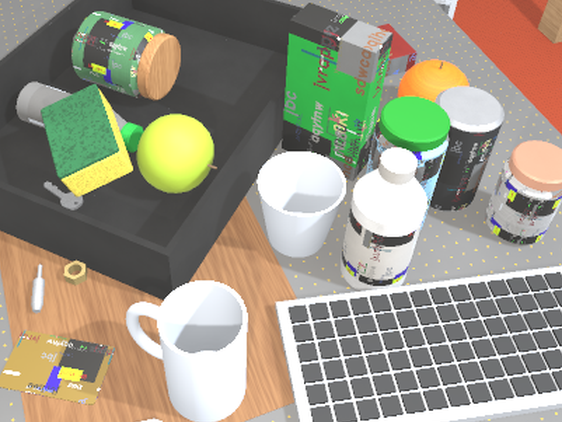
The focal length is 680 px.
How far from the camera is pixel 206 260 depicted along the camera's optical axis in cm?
66.6

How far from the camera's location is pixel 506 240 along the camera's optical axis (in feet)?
2.271

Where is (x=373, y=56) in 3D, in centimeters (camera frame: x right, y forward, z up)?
(8.5, 61.6, 14.1)

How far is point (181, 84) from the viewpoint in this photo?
2.731 ft

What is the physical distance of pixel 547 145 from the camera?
25.83 inches

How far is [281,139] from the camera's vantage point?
2.554 feet

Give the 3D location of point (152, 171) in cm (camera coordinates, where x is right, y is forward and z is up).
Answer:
(-12.7, 66.8, 3.9)

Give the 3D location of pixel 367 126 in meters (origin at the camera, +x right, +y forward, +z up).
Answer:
(0.089, 0.699, 0.087)

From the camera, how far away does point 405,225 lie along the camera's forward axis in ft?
1.880

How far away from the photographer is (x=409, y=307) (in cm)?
62.5

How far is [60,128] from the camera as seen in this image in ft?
2.192

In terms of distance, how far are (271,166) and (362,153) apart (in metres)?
0.122

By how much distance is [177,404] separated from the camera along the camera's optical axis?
0.555m

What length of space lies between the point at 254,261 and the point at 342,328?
11.5 centimetres
